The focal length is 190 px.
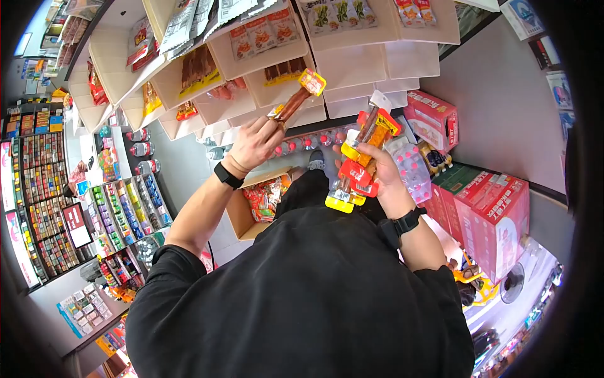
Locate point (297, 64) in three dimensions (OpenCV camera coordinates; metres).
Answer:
(0.042, -0.381, 0.613)

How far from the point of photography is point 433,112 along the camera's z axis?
0.690m

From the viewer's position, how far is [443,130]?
67.2 centimetres

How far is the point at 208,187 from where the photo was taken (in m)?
0.384

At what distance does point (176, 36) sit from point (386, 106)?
430mm

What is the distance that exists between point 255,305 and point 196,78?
1.907ft

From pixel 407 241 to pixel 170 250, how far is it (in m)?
0.477

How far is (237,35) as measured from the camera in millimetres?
432

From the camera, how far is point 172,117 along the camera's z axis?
710 mm

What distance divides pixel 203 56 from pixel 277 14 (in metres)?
0.258

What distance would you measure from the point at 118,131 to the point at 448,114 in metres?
2.542

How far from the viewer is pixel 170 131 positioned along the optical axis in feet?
2.379

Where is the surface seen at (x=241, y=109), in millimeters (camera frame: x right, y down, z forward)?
(-165, -229, 676)

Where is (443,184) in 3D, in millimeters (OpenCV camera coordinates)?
(882, 70, 809)

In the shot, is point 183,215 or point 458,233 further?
point 458,233

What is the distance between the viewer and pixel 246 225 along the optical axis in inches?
56.48

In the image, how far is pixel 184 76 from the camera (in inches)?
19.86

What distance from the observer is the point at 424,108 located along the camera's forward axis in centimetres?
75.5

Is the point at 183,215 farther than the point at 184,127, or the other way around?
the point at 184,127

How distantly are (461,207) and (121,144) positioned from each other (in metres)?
2.598
